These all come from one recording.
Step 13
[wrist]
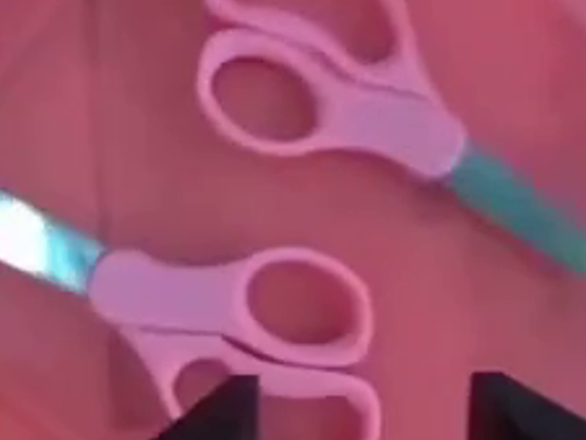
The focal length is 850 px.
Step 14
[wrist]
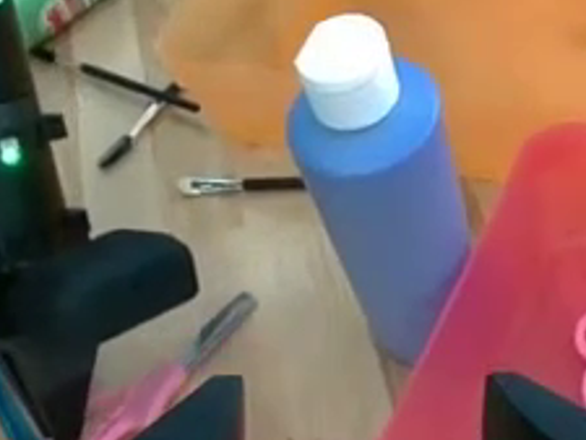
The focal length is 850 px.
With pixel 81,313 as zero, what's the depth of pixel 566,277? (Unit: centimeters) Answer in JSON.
{"value_cm": 5.4}

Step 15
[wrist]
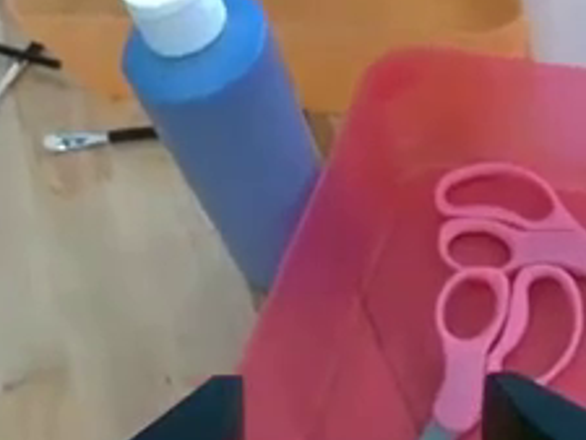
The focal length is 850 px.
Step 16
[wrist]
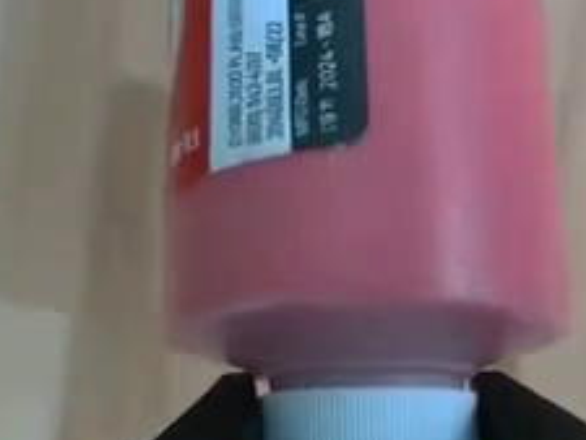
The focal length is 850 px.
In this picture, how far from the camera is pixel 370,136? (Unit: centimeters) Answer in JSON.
{"value_cm": 9.0}

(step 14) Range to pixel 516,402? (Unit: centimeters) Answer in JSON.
{"value_cm": 9.5}

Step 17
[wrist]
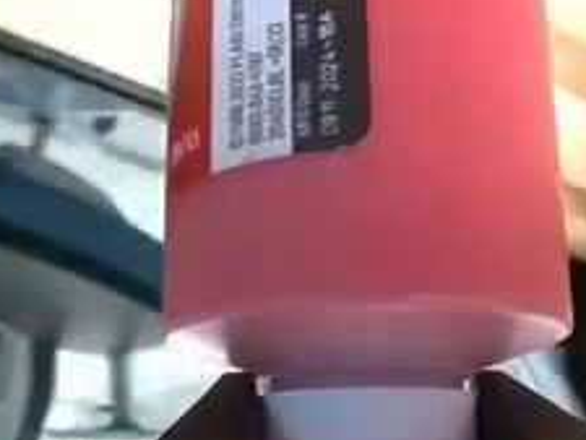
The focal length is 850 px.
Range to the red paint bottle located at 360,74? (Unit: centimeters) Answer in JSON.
{"value_cm": 9.1}

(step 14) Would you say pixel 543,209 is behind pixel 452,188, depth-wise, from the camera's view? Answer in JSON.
{"value": true}

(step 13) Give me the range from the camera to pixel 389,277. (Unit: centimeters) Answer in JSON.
{"value_cm": 21.4}

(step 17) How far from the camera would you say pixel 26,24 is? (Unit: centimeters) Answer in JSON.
{"value_cm": 30.6}

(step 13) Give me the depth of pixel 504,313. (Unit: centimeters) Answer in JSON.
{"value_cm": 21.7}

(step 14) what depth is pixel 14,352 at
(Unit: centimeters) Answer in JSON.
{"value_cm": 34.6}

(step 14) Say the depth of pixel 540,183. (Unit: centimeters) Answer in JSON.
{"value_cm": 33.9}

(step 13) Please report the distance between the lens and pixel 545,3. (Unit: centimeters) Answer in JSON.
{"value_cm": 23.0}

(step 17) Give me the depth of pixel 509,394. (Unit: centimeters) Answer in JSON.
{"value_cm": 9.6}

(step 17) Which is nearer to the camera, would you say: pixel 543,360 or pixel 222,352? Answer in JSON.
{"value": "pixel 222,352"}

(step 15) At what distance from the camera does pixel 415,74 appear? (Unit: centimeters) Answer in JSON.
{"value_cm": 35.1}

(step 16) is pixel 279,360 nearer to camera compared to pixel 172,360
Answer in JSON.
{"value": true}

